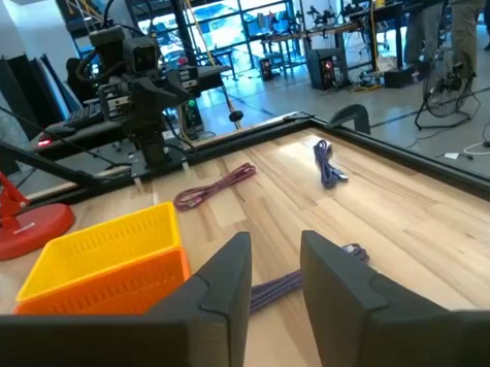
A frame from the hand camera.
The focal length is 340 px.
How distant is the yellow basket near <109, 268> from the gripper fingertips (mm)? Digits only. 243
